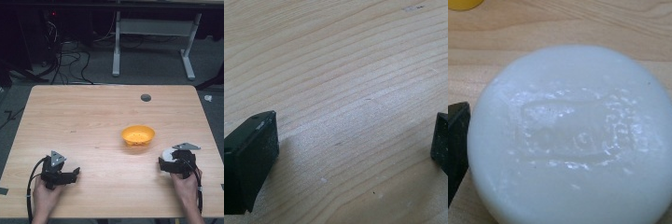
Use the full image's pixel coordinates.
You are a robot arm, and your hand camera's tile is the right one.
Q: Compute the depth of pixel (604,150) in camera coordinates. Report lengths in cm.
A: I'd say 7.0 cm.
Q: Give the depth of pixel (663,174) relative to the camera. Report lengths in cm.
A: Pixel (663,174) sits about 7.0 cm away.
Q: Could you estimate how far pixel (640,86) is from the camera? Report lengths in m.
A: 0.077 m or so.
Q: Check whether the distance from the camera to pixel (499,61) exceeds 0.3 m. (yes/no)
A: No
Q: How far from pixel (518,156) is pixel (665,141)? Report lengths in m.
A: roughly 0.039 m
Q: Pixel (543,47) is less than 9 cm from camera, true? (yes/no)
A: No
